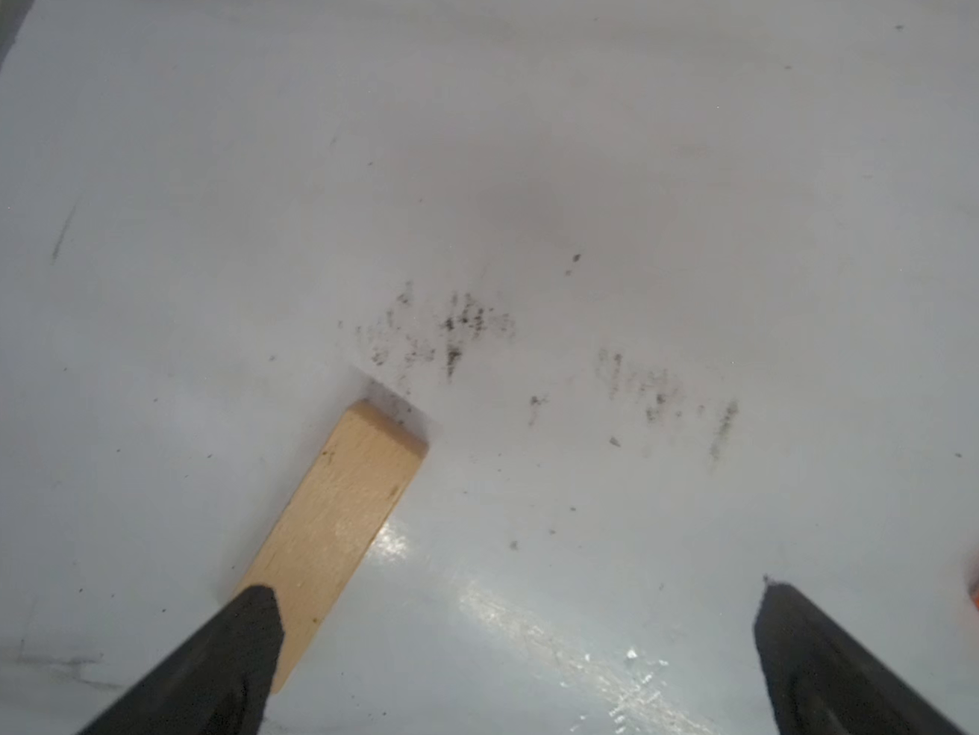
fingertip plane to the lone beige block: 0.053 metres.
lateral gap to the lone beige block: 0.058 metres left.
